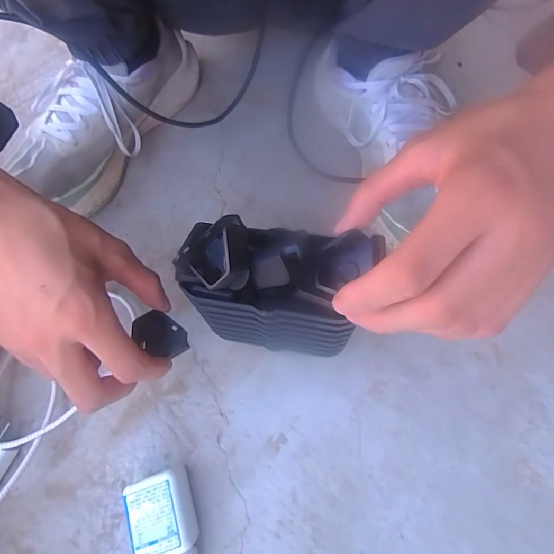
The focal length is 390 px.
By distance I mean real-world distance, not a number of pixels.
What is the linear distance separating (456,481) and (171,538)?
0.684 ft

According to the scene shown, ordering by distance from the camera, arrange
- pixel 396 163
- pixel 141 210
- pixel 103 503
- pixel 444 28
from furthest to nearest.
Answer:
pixel 141 210 > pixel 103 503 > pixel 444 28 > pixel 396 163

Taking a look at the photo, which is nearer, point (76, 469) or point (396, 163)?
point (396, 163)

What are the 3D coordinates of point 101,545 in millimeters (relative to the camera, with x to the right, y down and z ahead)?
(-131, 198, 304)

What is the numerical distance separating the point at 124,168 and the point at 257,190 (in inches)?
5.97

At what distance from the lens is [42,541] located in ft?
1.004

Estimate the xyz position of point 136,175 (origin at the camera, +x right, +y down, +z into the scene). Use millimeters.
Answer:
(-156, -114, 420)

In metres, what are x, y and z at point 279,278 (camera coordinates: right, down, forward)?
(0.001, 0.000, 0.210)

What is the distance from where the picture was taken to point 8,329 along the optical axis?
21.4 centimetres

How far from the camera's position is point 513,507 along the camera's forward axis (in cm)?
29.9

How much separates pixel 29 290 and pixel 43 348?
32 millimetres

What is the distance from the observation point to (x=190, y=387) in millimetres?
342

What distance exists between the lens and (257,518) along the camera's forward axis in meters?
0.305

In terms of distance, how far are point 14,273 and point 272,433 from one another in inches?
8.75

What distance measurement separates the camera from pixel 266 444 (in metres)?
0.324

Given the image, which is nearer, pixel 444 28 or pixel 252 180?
pixel 444 28

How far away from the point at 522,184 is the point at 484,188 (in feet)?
0.054

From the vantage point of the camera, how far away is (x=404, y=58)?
1.009 feet

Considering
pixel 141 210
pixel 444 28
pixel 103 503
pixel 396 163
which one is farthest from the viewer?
pixel 141 210

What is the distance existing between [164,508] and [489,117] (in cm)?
30.3

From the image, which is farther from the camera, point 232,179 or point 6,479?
point 232,179

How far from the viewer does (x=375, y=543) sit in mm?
302

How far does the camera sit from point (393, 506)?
12.15 inches
